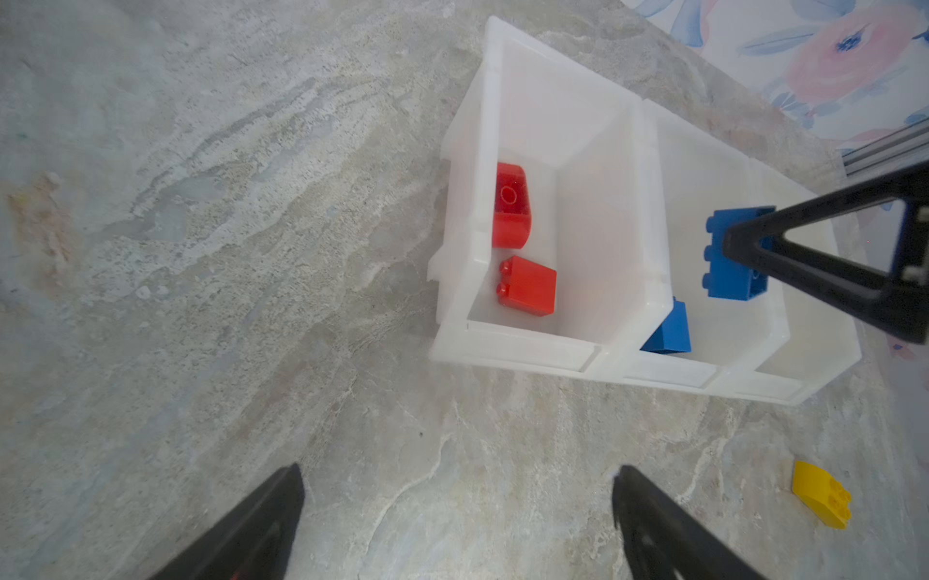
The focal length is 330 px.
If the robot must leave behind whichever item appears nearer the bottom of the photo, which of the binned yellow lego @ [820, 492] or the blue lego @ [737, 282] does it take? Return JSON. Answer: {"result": "the blue lego"}
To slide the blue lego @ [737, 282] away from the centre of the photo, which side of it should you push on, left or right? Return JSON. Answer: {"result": "left"}
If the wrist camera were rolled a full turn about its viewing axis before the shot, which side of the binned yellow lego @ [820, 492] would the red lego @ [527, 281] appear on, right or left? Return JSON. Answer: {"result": "left"}
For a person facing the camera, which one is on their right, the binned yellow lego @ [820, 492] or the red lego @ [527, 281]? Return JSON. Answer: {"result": "the red lego"}
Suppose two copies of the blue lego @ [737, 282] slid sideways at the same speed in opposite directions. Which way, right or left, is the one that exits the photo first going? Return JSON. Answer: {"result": "right"}
